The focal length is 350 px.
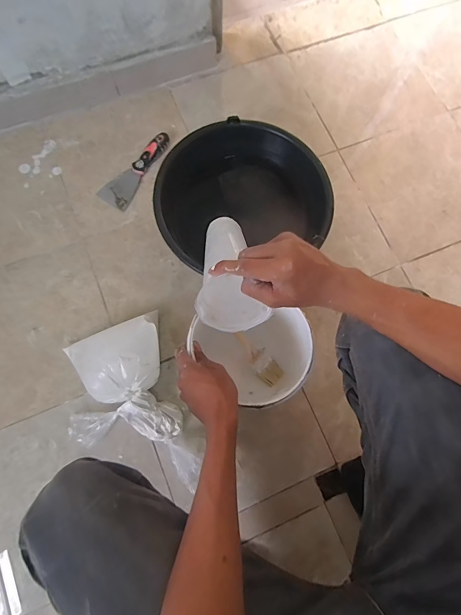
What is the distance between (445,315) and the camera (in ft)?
1.13

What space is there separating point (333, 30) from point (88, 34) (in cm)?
58.6

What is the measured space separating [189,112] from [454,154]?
1.988ft

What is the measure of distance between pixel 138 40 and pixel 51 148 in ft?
0.93

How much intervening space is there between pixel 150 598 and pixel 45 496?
14.3cm

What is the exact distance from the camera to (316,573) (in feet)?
1.93

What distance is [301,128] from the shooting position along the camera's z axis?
79.2cm

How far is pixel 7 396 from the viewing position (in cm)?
62.8

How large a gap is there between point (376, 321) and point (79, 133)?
0.74m

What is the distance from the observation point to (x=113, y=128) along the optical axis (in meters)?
0.77

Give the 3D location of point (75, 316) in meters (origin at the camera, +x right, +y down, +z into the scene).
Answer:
(-0.299, 0.018, 0.673)

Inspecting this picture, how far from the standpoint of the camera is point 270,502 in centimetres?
61.4

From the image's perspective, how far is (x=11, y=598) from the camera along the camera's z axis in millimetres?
565

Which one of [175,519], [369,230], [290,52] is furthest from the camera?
[290,52]

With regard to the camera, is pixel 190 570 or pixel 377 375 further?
pixel 377 375

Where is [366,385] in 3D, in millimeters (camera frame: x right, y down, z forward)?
(159, 91, 409)

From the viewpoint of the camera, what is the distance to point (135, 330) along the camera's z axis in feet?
2.01

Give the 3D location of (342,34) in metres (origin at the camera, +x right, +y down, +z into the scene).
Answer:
(0.278, -0.675, 0.862)

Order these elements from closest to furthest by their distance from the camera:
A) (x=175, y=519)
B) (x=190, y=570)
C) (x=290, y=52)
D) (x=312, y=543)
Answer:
(x=190, y=570), (x=175, y=519), (x=312, y=543), (x=290, y=52)

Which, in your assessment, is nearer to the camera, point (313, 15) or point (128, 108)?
point (128, 108)

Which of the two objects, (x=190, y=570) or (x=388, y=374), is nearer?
(x=190, y=570)

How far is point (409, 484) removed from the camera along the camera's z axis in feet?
1.24

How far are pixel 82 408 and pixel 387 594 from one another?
20.50 inches
